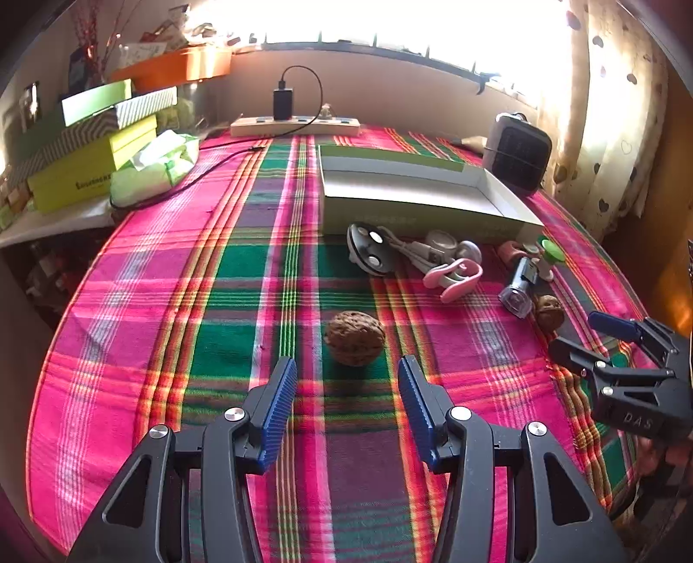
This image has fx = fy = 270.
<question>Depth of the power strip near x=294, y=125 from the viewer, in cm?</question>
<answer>42.4 cm from the camera.</answer>
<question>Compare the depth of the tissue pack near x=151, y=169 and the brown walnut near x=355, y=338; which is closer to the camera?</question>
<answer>That's the brown walnut.</answer>
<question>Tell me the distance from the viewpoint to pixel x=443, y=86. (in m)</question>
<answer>Looks like 0.511 m.</answer>
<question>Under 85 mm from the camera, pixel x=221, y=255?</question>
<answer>nope</answer>
